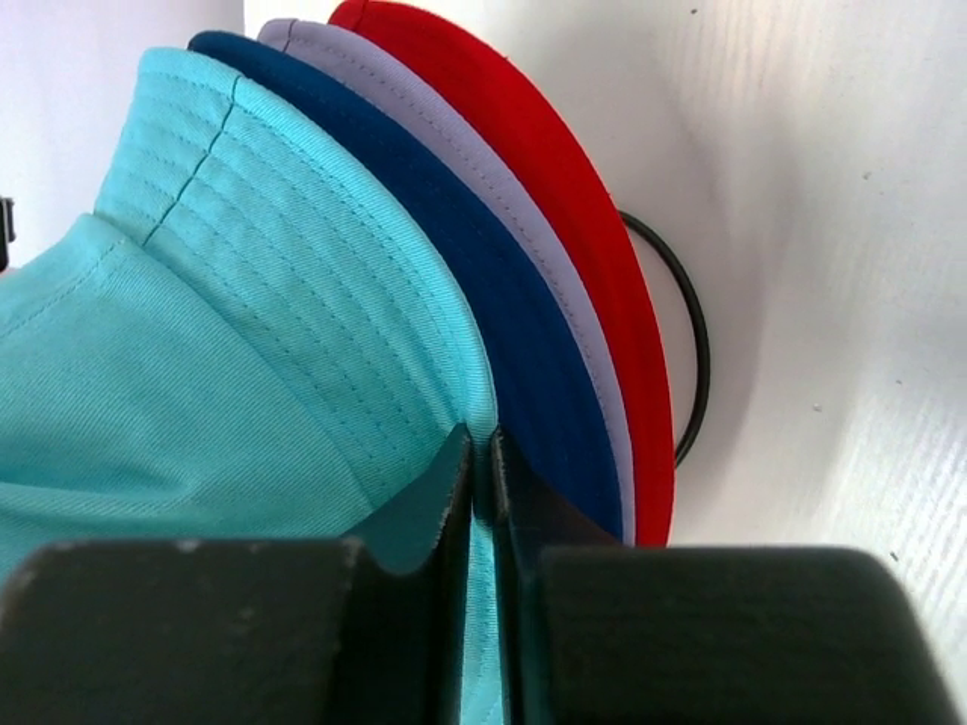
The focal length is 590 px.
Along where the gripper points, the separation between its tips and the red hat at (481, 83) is 7.2 cm.
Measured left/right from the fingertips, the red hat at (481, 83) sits 0.1 cm right.
